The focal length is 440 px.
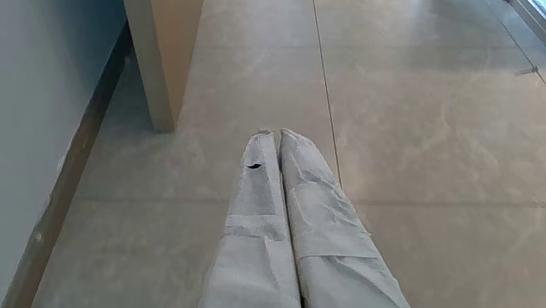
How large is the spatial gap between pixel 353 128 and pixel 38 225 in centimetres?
74.9

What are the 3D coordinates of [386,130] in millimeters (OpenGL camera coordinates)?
(279, 56, -1126)

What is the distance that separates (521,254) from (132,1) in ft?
2.931

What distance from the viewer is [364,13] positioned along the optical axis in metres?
1.557

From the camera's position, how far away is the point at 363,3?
1605mm

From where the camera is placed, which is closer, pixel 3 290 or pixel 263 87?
pixel 3 290

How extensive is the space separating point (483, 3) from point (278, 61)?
0.811 meters

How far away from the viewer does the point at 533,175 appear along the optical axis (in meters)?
1.033

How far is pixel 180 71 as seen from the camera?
3.835 ft

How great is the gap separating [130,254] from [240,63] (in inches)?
27.40

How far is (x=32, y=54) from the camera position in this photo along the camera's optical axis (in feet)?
2.605

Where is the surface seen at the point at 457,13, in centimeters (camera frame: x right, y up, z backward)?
(62.0, 47.2, -156.3)

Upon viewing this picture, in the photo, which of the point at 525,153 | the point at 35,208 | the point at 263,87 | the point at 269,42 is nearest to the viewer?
the point at 35,208

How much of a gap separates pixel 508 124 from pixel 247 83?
67.8 cm

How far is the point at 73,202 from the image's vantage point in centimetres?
92.2

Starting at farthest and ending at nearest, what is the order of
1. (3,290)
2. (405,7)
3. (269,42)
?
(405,7) → (269,42) → (3,290)

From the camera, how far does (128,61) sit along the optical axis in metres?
1.315

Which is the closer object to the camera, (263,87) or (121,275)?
(121,275)

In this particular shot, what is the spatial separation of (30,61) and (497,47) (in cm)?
130.2

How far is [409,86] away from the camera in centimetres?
125.9

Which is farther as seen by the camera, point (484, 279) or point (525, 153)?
point (525, 153)

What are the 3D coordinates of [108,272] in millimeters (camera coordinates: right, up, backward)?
(-311, -224, -807)

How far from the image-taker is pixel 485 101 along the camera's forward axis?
1.221 metres
